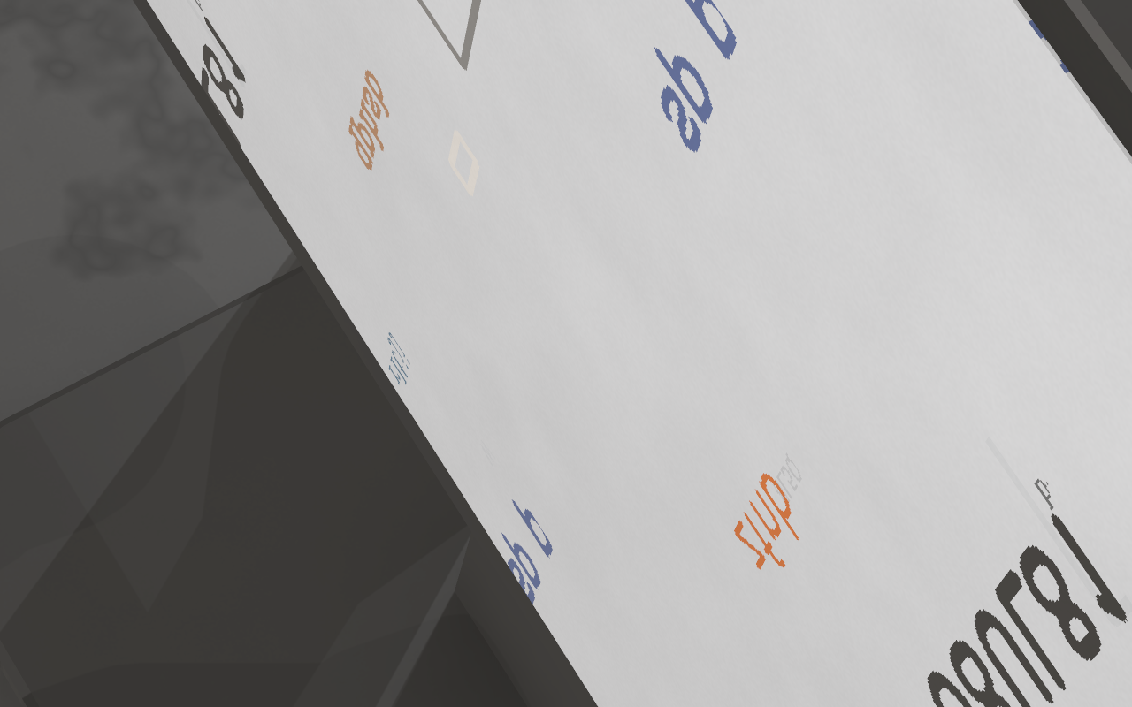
The z-distance from the camera to the surface at 248,662 is 70.2 cm.
The surface at 141,465 appears at a camera distance of 71.6 cm.
In the real scene, the surface at 100,199 and the surface at 80,452 are separated by 6.6 cm, point to point.
The surface at 80,452 has a depth from the camera of 71.5 cm.
The surface at 1089,11 sits 33.9 cm from the camera.
Of the surface at 794,558 and the surface at 151,376, the camera is farther from the surface at 151,376.
From the look of it, the surface at 100,199 is 74.9 cm from the camera.
